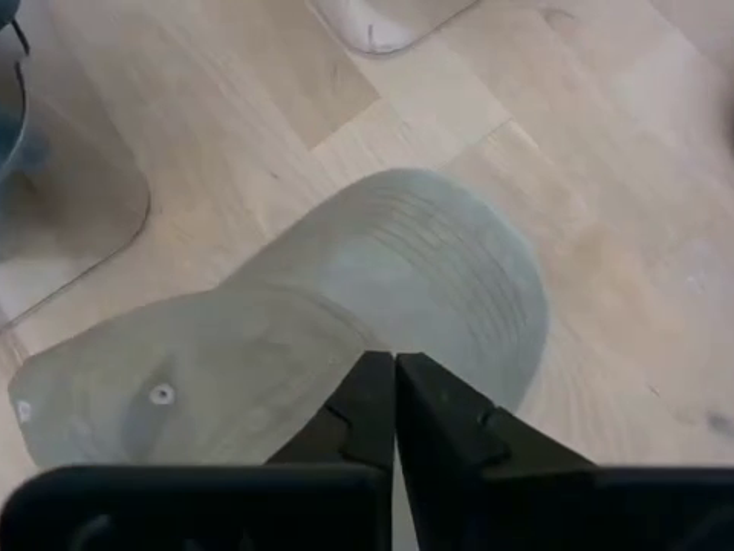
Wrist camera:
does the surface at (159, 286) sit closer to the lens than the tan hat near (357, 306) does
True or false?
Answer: false
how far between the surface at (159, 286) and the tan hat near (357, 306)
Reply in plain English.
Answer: My estimate is 0.122 m.
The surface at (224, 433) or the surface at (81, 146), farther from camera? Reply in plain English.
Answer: My answer is the surface at (81, 146).
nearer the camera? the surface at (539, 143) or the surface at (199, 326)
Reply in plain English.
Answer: The surface at (199, 326), it seems.
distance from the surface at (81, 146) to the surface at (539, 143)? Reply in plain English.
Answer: roughly 0.253 m
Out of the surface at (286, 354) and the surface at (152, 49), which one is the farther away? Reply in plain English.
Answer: Looks like the surface at (152, 49).
